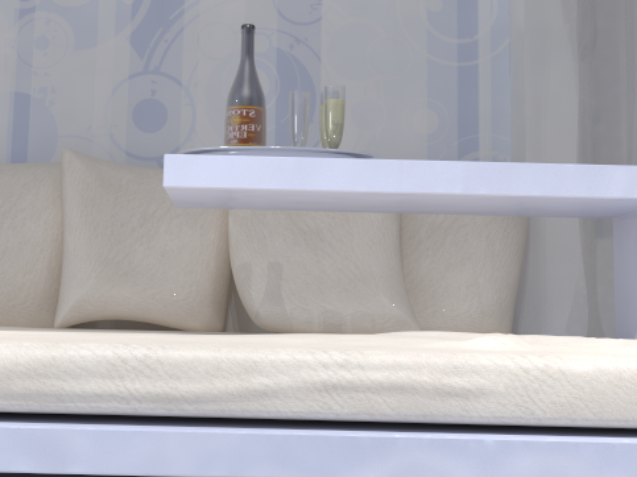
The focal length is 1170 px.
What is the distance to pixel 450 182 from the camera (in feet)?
7.51

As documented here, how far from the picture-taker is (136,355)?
1.46m

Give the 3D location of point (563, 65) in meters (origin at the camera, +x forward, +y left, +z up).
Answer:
(3.57, -0.74, 0.53)

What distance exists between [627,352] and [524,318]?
71.3 inches

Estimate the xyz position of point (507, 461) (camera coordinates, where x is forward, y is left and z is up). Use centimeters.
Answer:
(146, -23, -27)

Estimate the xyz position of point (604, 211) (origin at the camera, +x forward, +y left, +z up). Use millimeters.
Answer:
(2560, -613, 61)

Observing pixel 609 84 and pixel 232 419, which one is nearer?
pixel 232 419

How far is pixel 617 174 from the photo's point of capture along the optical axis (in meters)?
2.31

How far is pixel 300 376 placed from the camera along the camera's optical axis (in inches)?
58.0

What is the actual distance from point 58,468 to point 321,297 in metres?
1.81

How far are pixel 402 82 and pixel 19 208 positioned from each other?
128cm

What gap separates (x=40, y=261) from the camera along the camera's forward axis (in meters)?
3.28

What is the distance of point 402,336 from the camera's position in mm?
2060

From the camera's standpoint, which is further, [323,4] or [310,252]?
[323,4]

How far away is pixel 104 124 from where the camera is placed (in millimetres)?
3672

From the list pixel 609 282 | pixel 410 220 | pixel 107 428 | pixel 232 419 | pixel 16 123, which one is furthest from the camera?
pixel 16 123

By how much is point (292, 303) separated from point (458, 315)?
488 mm

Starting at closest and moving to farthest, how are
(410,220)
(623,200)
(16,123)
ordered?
(623,200), (410,220), (16,123)

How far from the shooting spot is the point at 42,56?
145 inches

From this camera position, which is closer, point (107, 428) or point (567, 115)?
point (107, 428)

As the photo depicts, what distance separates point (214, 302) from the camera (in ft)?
10.9

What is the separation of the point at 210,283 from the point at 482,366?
6.24ft

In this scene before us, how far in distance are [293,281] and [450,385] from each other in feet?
5.75
